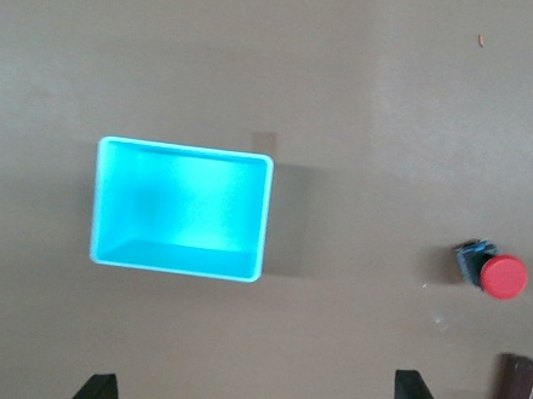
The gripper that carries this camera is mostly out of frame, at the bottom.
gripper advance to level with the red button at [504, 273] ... 8.9in.
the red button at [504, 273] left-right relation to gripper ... Right.
